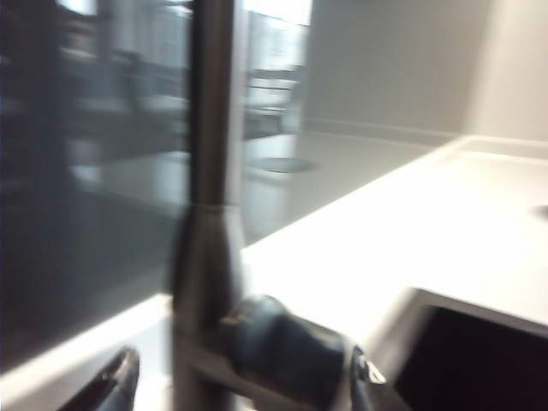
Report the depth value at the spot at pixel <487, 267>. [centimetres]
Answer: approx. 46.7 cm
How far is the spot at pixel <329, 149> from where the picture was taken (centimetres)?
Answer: approx. 45.1 cm
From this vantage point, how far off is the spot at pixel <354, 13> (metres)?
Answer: approx. 0.430 m
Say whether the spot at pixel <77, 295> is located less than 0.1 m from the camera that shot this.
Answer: no
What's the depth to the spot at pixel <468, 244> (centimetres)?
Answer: approx. 53.6 cm
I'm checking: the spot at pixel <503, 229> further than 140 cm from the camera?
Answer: no
